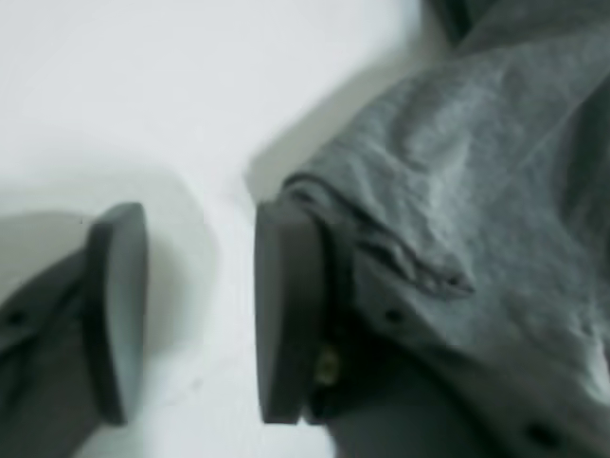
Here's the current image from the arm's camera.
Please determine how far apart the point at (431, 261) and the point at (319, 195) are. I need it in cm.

4.3cm.

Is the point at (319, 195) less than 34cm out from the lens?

Yes.

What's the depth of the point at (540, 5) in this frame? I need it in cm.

20.3cm.

